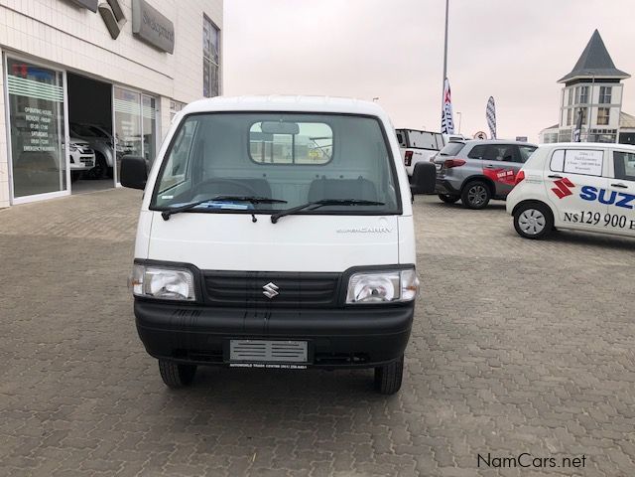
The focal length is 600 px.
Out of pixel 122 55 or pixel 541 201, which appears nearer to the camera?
pixel 541 201

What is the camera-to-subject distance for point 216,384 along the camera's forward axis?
4.18 metres

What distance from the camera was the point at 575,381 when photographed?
432cm

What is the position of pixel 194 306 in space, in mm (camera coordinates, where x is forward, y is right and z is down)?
(3354, -688, 382)

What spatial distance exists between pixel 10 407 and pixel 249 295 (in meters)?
1.79

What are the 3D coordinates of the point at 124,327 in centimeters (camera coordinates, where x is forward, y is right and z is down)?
(536, -173, 80)

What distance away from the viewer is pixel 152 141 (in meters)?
21.1

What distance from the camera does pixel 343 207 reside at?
3.58 meters

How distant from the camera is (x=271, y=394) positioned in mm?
4012

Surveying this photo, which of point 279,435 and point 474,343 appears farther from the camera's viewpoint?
point 474,343

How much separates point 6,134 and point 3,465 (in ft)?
33.5

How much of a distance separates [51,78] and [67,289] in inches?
351

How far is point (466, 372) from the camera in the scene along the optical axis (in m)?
4.46

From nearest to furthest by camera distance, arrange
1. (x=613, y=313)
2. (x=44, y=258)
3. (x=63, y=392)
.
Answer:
(x=63, y=392) < (x=613, y=313) < (x=44, y=258)

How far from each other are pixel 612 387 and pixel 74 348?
409cm

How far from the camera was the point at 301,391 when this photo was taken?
13.3 ft

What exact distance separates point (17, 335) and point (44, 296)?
1223mm

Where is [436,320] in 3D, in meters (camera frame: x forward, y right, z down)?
(5.71, 1.13, 0.78)

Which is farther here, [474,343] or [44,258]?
[44,258]

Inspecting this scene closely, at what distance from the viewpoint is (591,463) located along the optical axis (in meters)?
3.20

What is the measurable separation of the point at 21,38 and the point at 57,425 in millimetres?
10655

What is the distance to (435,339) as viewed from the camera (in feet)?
17.0

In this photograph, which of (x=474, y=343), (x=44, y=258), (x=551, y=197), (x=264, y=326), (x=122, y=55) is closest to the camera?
(x=264, y=326)
